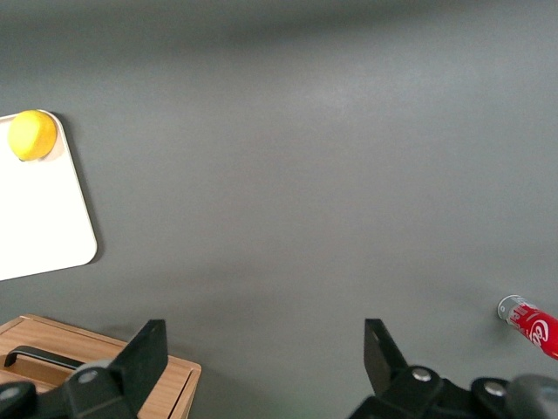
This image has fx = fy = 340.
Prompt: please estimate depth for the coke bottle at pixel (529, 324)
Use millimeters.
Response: 523 millimeters

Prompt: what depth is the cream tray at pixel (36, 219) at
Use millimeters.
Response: 572 millimeters

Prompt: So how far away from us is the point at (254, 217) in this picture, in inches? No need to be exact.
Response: 23 inches

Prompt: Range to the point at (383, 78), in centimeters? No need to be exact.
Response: 54 centimeters

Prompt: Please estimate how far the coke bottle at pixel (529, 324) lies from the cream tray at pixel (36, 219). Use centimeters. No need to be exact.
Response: 83 centimeters

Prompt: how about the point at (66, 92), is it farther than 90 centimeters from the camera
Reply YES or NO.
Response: NO

